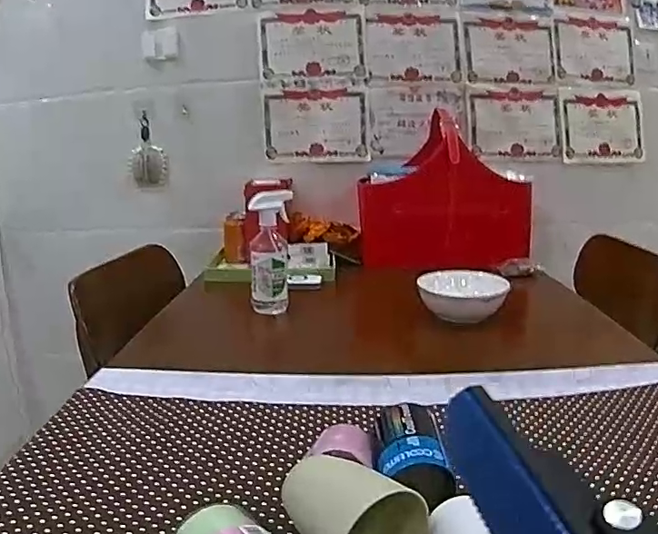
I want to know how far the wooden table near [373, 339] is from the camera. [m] 0.897m.
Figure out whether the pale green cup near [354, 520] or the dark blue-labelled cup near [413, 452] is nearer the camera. The pale green cup.
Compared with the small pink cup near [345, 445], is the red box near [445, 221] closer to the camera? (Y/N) N.
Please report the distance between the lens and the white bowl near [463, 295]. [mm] 1028mm.
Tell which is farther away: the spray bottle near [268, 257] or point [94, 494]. The spray bottle near [268, 257].
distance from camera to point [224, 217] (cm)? 153.1cm.
